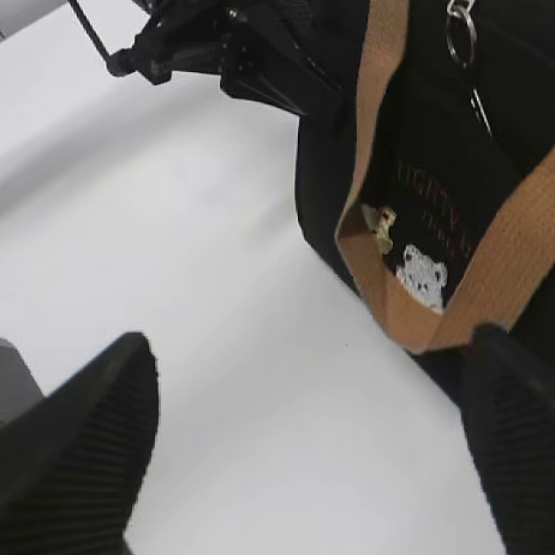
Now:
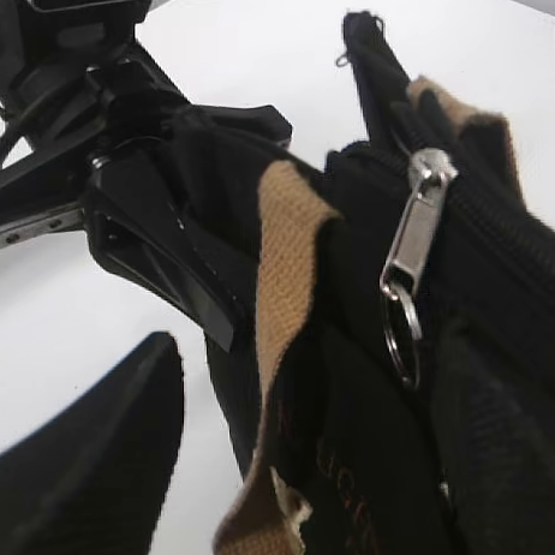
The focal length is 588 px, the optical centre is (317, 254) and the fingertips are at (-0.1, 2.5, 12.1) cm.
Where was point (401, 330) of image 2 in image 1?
[460, 40]
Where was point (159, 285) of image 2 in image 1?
[275, 98]
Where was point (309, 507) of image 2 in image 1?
[394, 214]
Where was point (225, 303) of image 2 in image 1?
[332, 89]
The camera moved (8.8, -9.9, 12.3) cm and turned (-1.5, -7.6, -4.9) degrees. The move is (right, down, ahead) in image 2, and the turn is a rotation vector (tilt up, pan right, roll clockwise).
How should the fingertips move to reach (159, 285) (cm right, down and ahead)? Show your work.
In image 1: (275, 98)
Lens distortion: small
With the camera's turn undone = (275, 98) rotated by (1.5, 7.6, 4.9) degrees = (367, 82)
Parallax in x = 367 − 159 = 208 px
Pixels from centre = 367 − 317 = 50 px
Depth = (focal length × move right − pixels from centre × move ahead) / parallax = (588 × 8.8 − 50 × 12.3) / 208 = (5174.4 − 615) / 208 = 4559.4 / 208 = 21.9 cm
Right of the camera = (x − centre x) × depth / focal length = (159 − 317) × 21.9 / 588 = -5.9 cm
Down from the camera = (y − centre y) × depth / focal length = (285 − 254) × 21.9 / 588 = 1.2 cm
From the fingertips = (right, down, depth) − fingertips = (-5.9, 1.2, 21.9) − (-0.1, 2.5, 12.1) = (-5.8, -1.3, 9.8) cm
Between the fingers? no
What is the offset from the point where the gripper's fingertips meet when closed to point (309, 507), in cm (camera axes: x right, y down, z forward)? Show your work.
In image 1: (394, 214)
Lens distortion: small
With the camera's turn undone = (394, 214) rotated by (1.5, 7.6, 4.9) degrees = (479, 208)
Parallax in y = 208 − 507 = -299 px
Pixels from centre = 208 − 254 = -46 px
Depth = (focal length × move down − pixels from centre × move ahead) / parallax = (588 × (-9.9) − (-46) × 12.3) / (-299) = (-5821.2 − (-565.8)) / (-299) = -5255.4 / (-299) = 17.6 cm
Right of the camera = (x − centre x) × depth / focal length = (309 − 317) × 17.6 / 588 = -0.2 cm
Down from the camera = (y − centre y) × depth / focal length = (507 − 254) × 17.6 / 588 = 7.6 cm
From the fingertips = (right, down, depth) − fingertips = (-0.2, 7.6, 17.6) − (-0.1, 2.5, 12.1) = (-0.1, 5.1, 5.5) cm
Between the fingers? no
